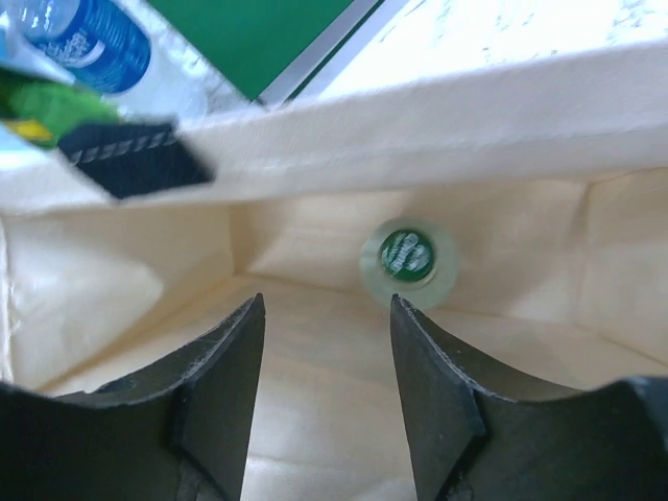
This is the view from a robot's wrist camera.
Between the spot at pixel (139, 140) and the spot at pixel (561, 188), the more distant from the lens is the spot at pixel (561, 188).
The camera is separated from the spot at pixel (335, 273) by 0.376 m.
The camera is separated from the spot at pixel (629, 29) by 0.352 m.
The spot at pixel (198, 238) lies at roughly 0.321 m from the camera.
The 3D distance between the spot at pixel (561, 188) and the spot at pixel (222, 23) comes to 0.330 m.
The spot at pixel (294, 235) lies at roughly 0.386 m from the camera.
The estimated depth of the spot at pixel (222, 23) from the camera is 0.367 m.
